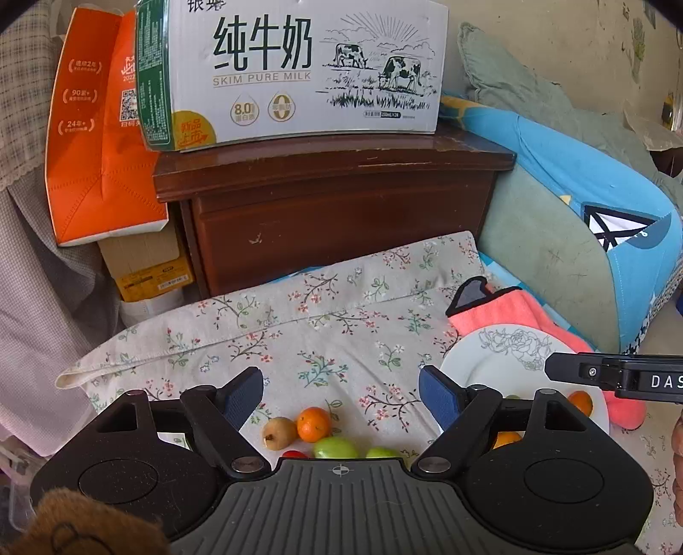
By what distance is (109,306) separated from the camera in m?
0.43

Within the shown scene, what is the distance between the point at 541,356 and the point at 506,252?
0.24 meters

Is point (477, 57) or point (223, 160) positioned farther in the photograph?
point (477, 57)

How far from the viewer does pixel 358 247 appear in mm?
413

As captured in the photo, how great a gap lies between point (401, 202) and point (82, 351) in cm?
50.6

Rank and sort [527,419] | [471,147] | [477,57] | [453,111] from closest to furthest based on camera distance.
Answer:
[527,419] < [471,147] < [453,111] < [477,57]

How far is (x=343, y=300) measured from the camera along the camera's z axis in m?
0.38

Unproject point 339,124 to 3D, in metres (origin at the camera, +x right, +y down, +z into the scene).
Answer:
(-0.004, -0.204, 0.342)

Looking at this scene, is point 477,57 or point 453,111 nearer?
point 453,111

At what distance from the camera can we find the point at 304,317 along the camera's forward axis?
0.36m

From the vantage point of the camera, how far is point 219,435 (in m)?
0.07

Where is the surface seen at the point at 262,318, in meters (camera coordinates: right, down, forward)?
(-0.088, 0.026, 0.344)

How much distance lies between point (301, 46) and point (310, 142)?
0.381 feet

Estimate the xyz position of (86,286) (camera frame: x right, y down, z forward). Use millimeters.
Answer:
(-387, -13, 368)

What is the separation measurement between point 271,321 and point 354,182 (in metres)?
0.18

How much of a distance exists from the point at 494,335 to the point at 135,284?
1.702 ft

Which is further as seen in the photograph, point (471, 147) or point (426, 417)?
point (471, 147)

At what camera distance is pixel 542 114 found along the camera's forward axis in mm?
651

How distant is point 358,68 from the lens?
307mm

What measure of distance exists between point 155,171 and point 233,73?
0.426ft

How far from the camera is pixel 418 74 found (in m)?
0.34

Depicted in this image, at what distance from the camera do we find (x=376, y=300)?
1.298 ft

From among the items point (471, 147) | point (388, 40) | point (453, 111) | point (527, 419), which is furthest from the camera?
point (453, 111)
